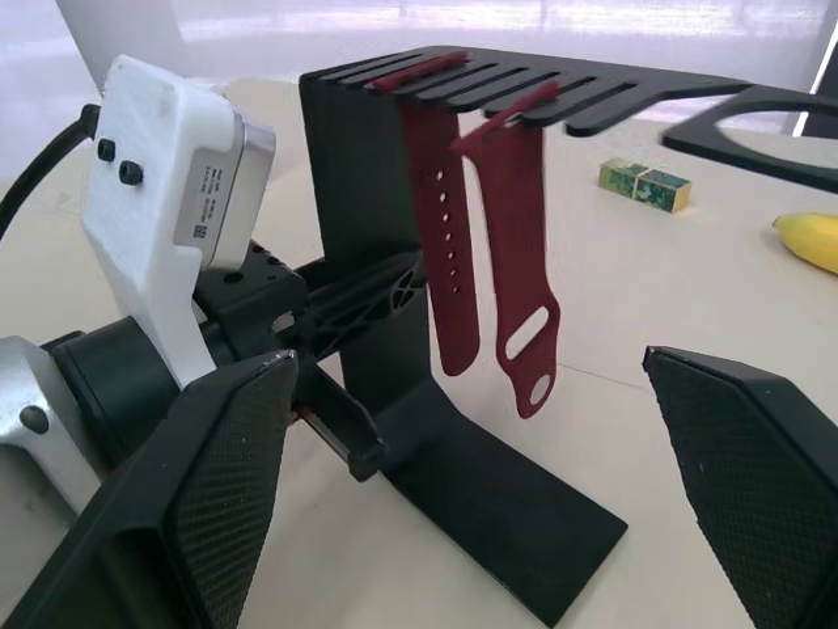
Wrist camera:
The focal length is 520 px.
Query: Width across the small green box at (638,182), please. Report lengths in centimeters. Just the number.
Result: 2.8
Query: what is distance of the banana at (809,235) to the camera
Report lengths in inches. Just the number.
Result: 13.0
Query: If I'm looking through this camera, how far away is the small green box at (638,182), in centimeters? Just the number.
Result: 42.0
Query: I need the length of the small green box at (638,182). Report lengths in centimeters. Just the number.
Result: 7.5
